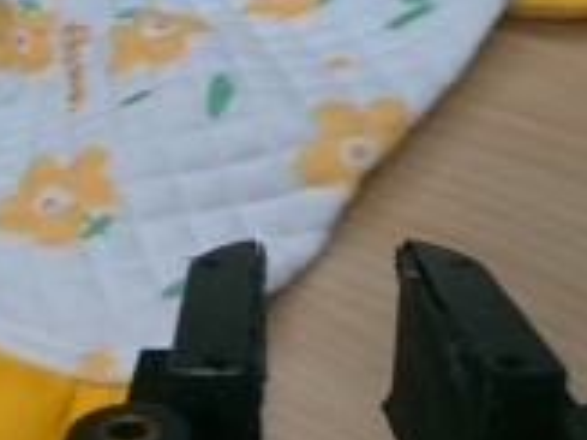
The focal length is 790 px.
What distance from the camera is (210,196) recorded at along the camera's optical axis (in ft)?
0.591

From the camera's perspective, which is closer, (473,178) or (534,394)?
(534,394)

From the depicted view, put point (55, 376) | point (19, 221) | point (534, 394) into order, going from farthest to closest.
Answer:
point (19, 221)
point (55, 376)
point (534, 394)

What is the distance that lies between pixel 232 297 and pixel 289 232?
87mm

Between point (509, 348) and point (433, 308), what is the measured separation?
13 millimetres

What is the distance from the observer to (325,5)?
0.711ft

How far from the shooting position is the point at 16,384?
0.155 meters

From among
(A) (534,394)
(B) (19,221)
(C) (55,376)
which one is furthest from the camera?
(B) (19,221)

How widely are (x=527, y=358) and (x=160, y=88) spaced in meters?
0.144

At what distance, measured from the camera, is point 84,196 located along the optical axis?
18.2 cm

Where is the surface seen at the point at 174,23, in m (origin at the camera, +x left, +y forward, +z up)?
(0.032, 0.213, 0.053)

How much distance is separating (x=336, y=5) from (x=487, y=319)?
14.9 cm

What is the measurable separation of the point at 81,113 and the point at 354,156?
0.072 metres

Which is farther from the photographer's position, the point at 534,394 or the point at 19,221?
the point at 19,221

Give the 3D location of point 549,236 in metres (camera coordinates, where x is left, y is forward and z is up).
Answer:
(-0.057, 0.177, -0.004)

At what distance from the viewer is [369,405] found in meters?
0.155

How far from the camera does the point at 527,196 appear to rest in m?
0.185

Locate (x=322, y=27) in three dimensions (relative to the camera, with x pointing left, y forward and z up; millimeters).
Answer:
(-7, 212, 51)

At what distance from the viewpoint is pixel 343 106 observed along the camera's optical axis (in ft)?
0.623

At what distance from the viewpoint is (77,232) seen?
0.577 ft

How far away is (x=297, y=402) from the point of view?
0.514 feet

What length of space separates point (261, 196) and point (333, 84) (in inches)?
1.40
